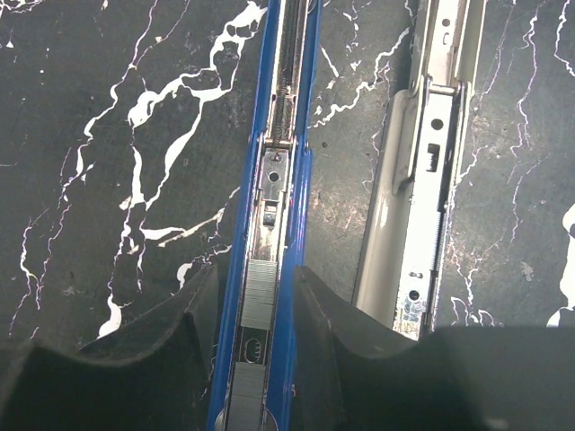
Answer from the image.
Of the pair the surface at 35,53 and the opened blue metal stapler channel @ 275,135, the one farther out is the surface at 35,53.
